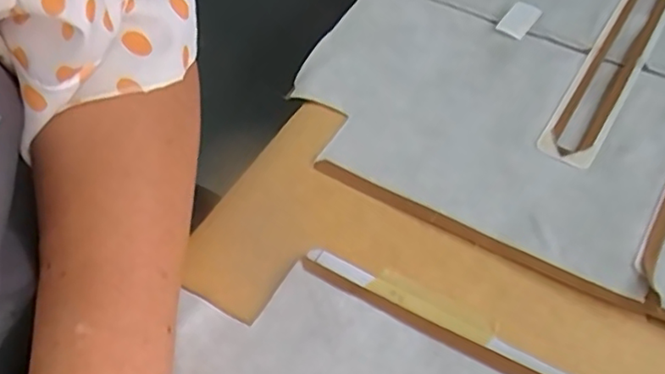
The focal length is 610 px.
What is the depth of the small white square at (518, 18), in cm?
40.8
